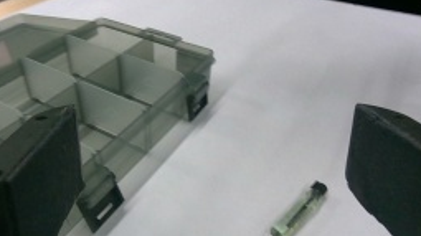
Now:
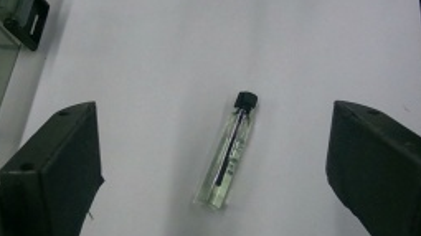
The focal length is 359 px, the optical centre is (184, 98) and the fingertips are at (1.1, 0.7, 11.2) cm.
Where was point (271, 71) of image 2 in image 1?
[340, 181]
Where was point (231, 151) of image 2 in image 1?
[300, 213]
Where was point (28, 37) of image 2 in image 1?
[193, 111]
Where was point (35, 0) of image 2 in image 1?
[204, 96]
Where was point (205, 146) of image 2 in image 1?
[283, 205]
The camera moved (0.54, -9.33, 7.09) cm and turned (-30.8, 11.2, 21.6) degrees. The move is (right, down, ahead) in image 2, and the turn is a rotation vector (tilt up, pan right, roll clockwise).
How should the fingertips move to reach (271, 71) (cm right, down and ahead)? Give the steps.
In image 1: (340, 181)
Lens distortion: small
Without the rotation = (340, 181) rotated by (30.8, -11.2, -21.6) degrees = (251, -64)
Disparity in y = -64 − 71 = -135 px
Pixels from centre = -64 − 98 = -162 px
Depth = (focal length × move down − pixels from centre × move ahead) / disparity = (359 × (-9.33) − (-162) × 7.09) / (-135) = (-3349.47 − (-1148.58)) / (-135) = -2200.89 / (-135) = 16.3 cm
Right of the camera = (x − centre x) × depth / focal length = (271 − 184) × 16.3 / 359 = 4.0 cm
Down from the camera = (y − centre y) × depth / focal length = (71 − 98) × 16.3 / 359 = -1.2 cm
From the fingertips = (right, down, depth) − fingertips = (4.0, -1.2, 16.3) − (1.1, 0.7, 11.2) = (2.9, -1.9, 5.1) cm
Would closing now pinch that exact spot? no
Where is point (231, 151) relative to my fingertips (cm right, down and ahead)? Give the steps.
In image 1: (300, 213)
Lens distortion: small
Without the rotation = (300, 213) rotated by (30.8, -11.2, -21.6) degrees = (223, -18)
Disparity in y = -18 − 151 = -169 px
Pixels from centre = -18 − 98 = -116 px
Depth = (focal length × move down − pixels from centre × move ahead) / disparity = (359 × (-9.33) − (-116) × 7.09) / (-169) = (-3349.47 − (-822.44)) / (-169) = -2527.03 / (-169) = 15.0 cm
Right of the camera = (x − centre x) × depth / focal length = (231 − 184) × 15.0 / 359 = 2.0 cm
Down from the camera = (y − centre y) × depth / focal length = (151 − 98) × 15.0 / 359 = 2.2 cm
From the fingertips = (right, down, depth) − fingertips = (2.0, 2.2, 15.0) − (1.1, 0.7, 11.2) = (0.9, 1.5, 3.8) cm
Would closing now pinch that exact spot? no
